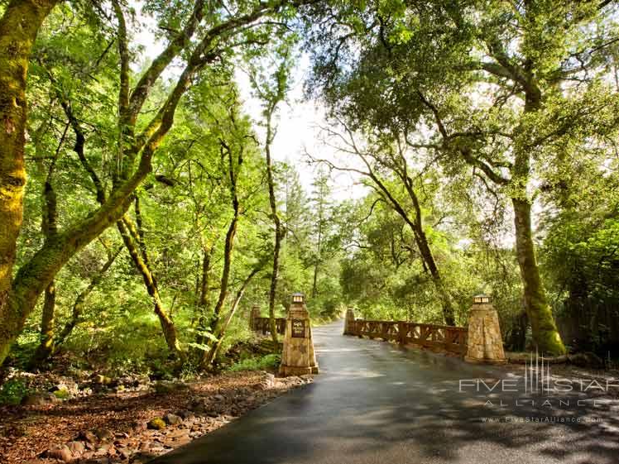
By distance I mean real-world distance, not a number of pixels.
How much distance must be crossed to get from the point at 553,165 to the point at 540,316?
16.7ft

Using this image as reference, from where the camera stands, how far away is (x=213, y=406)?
16.6 feet

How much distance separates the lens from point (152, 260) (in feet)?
25.2

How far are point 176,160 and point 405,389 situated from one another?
7447 millimetres

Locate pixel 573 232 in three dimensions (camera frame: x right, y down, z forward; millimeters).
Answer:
(9898, 2, 11902)

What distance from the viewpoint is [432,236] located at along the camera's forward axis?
60.3 feet

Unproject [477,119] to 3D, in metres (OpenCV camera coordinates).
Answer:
(5.28, -3.53, 9.92)

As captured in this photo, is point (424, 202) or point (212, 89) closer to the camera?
point (212, 89)

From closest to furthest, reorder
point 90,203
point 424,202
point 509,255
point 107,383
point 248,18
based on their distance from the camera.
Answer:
point 248,18 < point 107,383 < point 90,203 < point 509,255 < point 424,202

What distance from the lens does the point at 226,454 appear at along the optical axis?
346cm

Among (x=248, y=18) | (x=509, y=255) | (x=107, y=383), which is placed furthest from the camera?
(x=509, y=255)

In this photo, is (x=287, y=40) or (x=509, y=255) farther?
(x=509, y=255)

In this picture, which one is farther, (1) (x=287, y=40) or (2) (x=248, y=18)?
(1) (x=287, y=40)

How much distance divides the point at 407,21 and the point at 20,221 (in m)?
8.81

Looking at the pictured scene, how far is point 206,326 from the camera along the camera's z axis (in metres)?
8.32

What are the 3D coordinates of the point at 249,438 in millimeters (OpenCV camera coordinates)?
(-751, 2582, 3912)

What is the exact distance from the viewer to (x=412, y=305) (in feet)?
49.8

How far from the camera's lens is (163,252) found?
794 centimetres

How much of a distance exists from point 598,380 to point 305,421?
700cm

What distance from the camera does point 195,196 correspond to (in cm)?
849

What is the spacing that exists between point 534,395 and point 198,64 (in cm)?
845

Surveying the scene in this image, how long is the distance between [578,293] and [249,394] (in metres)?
12.9

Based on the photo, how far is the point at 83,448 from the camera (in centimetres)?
332
